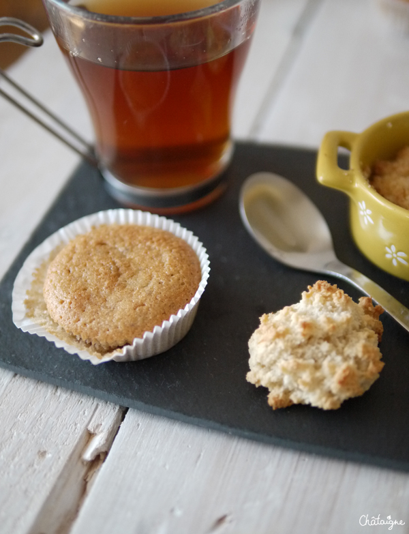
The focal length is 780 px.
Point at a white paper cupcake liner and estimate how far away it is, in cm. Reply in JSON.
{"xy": [140, 344], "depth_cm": 26.1}
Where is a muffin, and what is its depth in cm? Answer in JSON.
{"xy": [112, 286], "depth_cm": 27.4}
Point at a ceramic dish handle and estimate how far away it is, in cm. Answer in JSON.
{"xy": [331, 160], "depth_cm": 28.6}
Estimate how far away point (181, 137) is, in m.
0.308
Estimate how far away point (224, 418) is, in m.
0.255
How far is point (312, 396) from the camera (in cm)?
24.8
